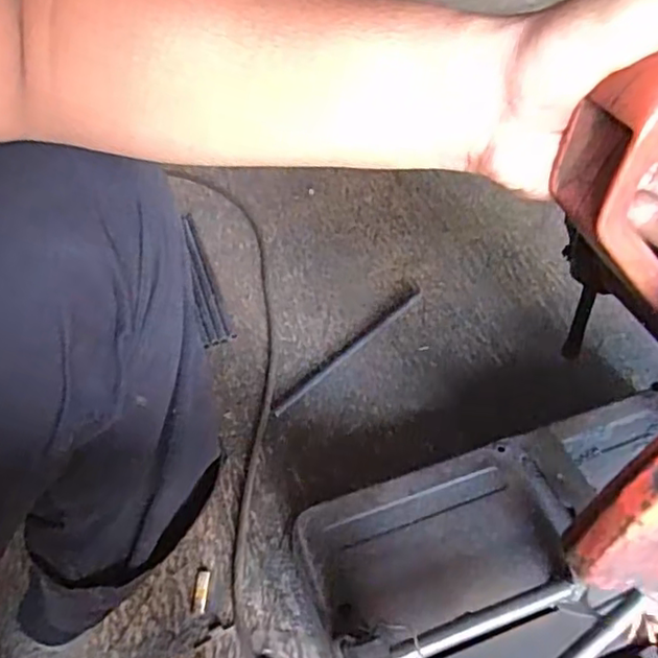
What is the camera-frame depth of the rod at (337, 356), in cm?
82.1
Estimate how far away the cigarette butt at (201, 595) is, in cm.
62.6
